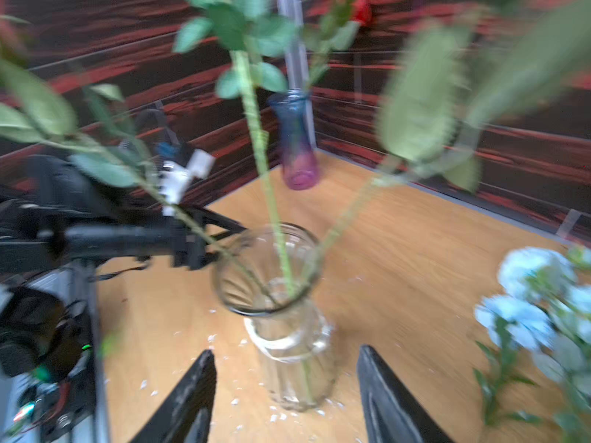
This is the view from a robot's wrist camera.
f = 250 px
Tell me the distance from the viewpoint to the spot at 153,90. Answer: 57.0 cm
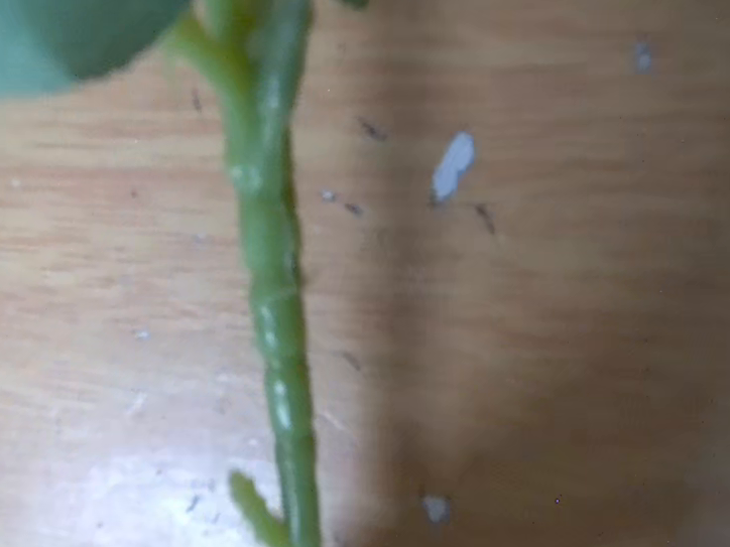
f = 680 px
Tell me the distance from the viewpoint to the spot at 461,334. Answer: 9.3 cm
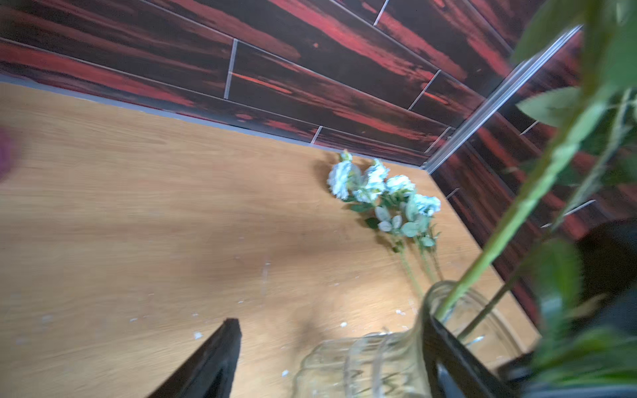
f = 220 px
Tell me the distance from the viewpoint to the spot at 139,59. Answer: 33.9 cm
